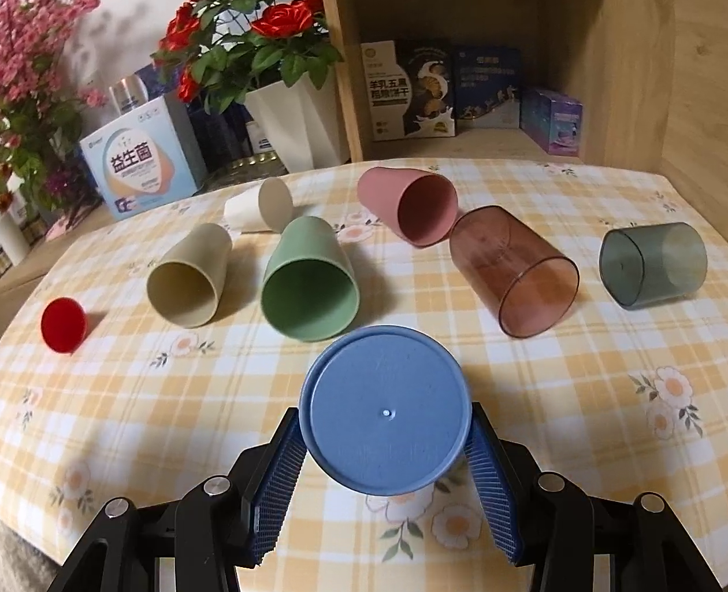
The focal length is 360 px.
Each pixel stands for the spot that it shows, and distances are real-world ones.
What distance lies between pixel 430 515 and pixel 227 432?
0.143 m

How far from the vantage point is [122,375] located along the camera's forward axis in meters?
0.275

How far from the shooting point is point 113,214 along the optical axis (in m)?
0.699

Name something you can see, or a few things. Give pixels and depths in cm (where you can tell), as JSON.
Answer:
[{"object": "blue cup", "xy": [384, 409], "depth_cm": 9.8}, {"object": "red cup", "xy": [63, 325]}, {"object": "checked tablecloth", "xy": [648, 438], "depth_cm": 15.9}]

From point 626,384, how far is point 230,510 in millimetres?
246

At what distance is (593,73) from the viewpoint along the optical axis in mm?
426

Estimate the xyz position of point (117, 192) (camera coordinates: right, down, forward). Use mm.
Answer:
(-571, -254, 659)

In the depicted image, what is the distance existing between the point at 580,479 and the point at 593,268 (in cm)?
20.7

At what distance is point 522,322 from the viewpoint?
0.788 ft

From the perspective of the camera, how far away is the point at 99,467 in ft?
0.664

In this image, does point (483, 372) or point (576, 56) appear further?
point (576, 56)

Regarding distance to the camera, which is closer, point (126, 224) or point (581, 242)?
point (581, 242)

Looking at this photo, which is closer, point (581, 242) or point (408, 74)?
point (581, 242)

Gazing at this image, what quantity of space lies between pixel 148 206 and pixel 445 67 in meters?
0.690

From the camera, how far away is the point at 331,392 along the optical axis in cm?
10.2

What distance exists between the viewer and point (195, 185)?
26.20 inches

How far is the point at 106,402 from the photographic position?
0.827 ft

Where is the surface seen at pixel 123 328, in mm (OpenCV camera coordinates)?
(-266, 28, 329)
